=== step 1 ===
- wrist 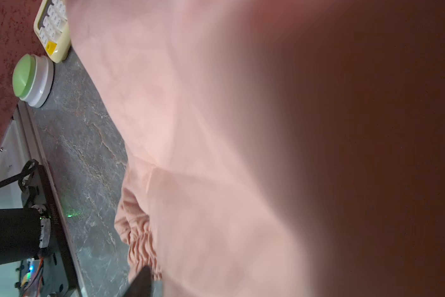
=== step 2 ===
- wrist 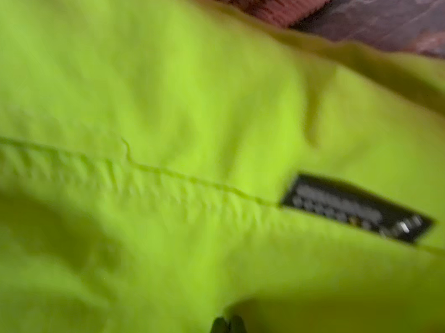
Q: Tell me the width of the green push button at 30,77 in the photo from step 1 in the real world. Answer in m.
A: Edge to edge, the green push button at 30,77 in the photo from step 1 spans 0.072 metres.
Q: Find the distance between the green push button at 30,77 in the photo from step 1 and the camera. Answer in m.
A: The camera is separated from the green push button at 30,77 in the photo from step 1 by 0.349 metres.
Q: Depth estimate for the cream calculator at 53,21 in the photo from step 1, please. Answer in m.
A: The cream calculator at 53,21 in the photo from step 1 appears at a camera distance of 0.335 metres.
